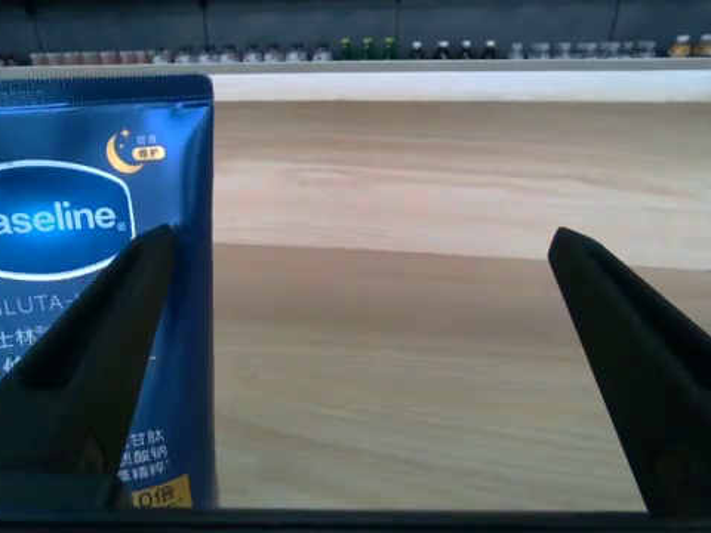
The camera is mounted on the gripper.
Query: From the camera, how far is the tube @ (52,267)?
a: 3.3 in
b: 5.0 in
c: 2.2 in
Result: b
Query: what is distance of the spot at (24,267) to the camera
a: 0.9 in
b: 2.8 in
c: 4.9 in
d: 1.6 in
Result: c
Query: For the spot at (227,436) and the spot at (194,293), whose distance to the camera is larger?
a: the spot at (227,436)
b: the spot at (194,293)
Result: a
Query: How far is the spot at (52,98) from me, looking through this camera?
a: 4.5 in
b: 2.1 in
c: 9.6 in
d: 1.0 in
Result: a
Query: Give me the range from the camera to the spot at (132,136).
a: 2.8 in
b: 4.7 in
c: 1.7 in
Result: b
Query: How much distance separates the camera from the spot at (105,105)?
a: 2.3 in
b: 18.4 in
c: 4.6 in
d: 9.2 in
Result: c
